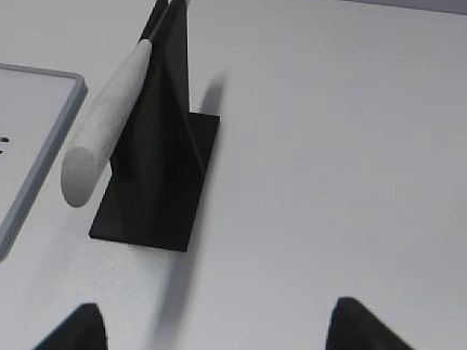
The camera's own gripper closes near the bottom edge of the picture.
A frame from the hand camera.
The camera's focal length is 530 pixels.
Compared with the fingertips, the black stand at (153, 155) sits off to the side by 4.3 cm to the left.
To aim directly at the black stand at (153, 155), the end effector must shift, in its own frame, down.
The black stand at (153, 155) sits 37.8 cm from the camera.
